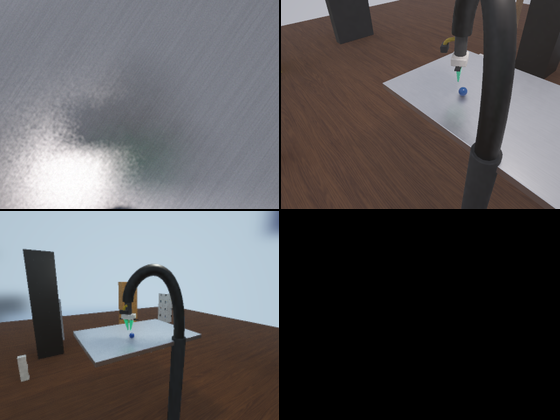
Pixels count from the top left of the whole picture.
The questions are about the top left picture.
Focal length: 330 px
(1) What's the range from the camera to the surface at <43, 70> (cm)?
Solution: 17.6
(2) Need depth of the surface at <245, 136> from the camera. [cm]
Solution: 17.8
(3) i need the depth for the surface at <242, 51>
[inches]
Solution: 7.0
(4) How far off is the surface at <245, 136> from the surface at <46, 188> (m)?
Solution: 0.113
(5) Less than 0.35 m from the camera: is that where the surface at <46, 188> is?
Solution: Yes.
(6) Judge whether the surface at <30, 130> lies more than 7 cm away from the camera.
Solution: Yes.
